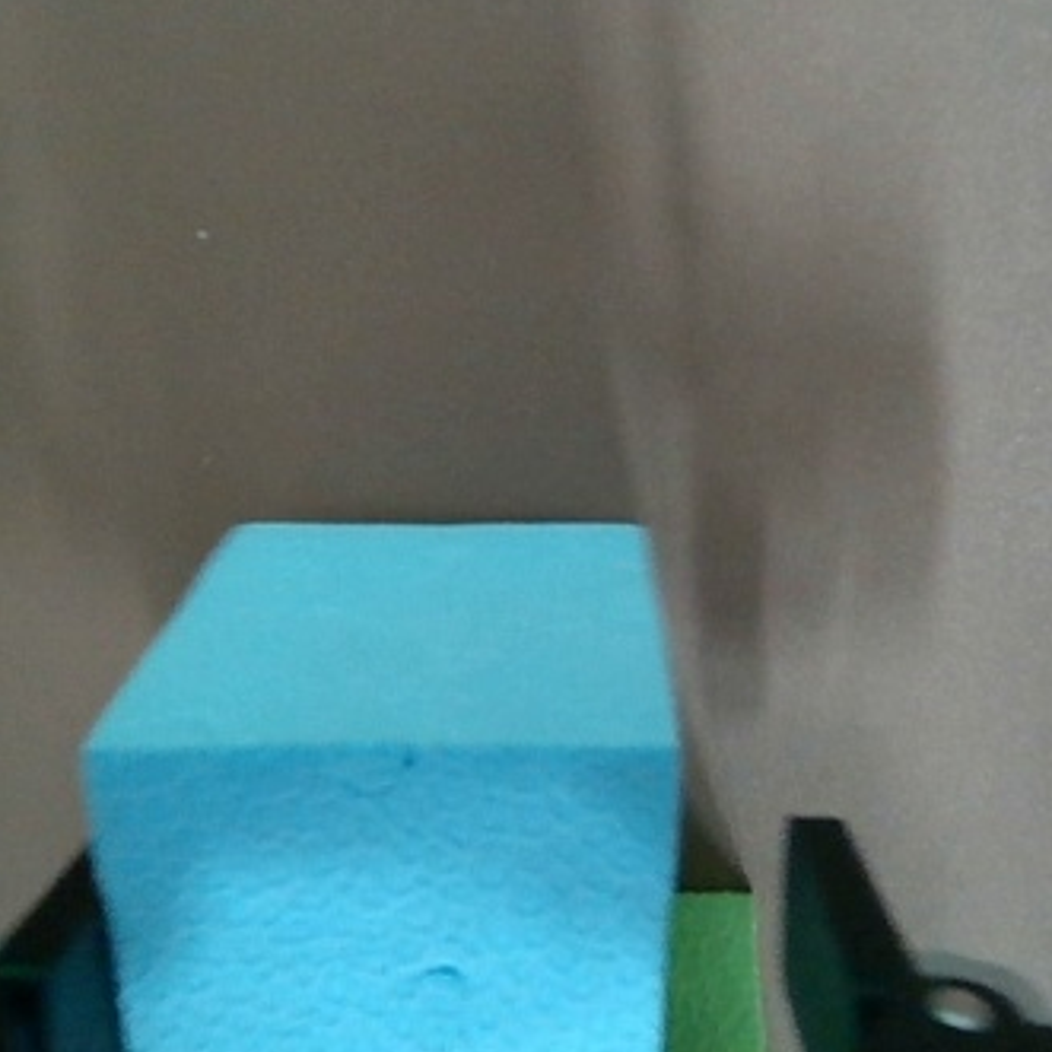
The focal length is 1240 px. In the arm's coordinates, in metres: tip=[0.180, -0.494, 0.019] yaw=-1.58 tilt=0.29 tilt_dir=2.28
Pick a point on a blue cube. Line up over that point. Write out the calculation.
Blue cube: pixel (386, 875)
Spot straight below the gripper: (482, 895)
Gap right in the picture: about 0.001 m
Gap up in the picture: about 0.028 m
Picture right, in the arm's axes = (cos(yaw), sin(yaw)) = (cos(-1.58), sin(-1.58)) = (-0.009, -1.000)
Picture up, in the arm's axes = (-sin(yaw), cos(yaw)) = (1.000, -0.009)
Move = gap right * picture right + gap up * picture up = 0.001 * (-0.009, -1.000) + 0.028 * (1.000, -0.009) = (0.028, -0.001) m
Target = tip + move = (0.180, -0.494) + (0.028, -0.001) = (0.208, -0.495) m
Distance to move = sqrt(0.028^2 + (-0.001)^2) = 0.028 m
Lined up already (within 0.02 m)? 0.028 >= 0.02, so no
